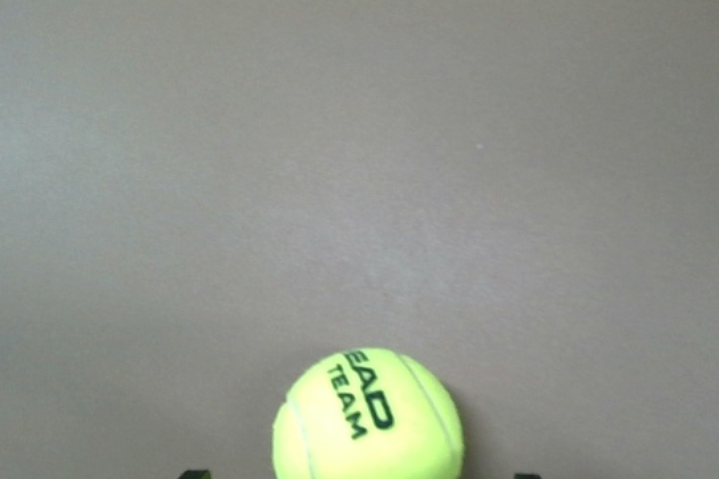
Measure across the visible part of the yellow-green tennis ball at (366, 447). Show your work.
True span ≈ 6.7 cm
Edges: (273, 447), (463, 447)
Apparent span = 463 − 273 = 190 px
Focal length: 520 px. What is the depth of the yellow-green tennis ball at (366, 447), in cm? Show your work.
Distance from the camera = focal length × true span / apparent span = 520 × 6.7 / 190 = 18.3 cm
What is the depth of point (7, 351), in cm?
25.2
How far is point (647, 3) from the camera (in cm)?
22.0
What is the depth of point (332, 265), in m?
0.228
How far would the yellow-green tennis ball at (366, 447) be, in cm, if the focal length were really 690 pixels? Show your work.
Distance from the camera = focal length × true span / apparent span = 690 × 6.7 / 190 = 24.3 cm
